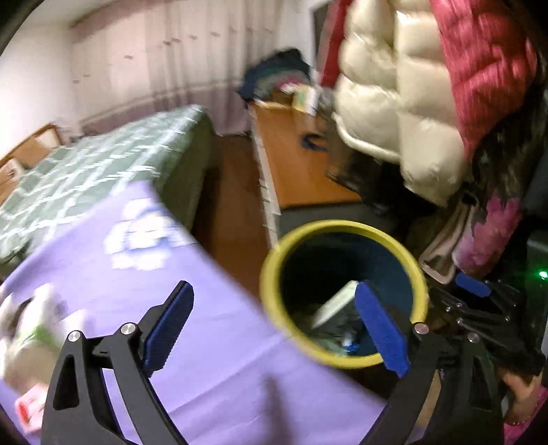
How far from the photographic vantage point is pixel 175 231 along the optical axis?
26.1 centimetres

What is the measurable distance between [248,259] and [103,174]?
0.950m

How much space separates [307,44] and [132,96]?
7.556ft

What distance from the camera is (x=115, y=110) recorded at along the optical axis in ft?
6.767

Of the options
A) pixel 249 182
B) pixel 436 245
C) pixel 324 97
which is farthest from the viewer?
pixel 249 182

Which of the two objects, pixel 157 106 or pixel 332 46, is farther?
pixel 157 106

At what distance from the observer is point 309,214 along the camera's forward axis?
2.001ft

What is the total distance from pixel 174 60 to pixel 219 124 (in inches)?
43.85

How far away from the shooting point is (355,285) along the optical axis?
0.346m

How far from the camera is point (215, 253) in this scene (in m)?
1.257

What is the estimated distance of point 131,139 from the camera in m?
1.209

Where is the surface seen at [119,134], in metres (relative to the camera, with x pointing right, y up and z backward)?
(-1.372, 0.793, -1.427)

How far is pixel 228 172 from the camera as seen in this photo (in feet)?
6.553

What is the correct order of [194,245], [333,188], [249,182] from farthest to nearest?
[249,182]
[333,188]
[194,245]

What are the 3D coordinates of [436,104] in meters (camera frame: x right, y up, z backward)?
(0.227, 0.166, -0.201)

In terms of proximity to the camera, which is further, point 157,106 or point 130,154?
point 157,106

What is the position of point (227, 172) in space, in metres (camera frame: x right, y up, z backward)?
(-0.443, 0.481, -1.997)

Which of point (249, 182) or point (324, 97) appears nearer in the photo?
point (324, 97)

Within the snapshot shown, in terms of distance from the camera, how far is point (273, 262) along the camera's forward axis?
0.962 feet

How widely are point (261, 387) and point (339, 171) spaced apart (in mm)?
628

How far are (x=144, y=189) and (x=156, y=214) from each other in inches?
3.16

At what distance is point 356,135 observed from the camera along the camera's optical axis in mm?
364

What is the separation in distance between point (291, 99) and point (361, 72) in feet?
4.719
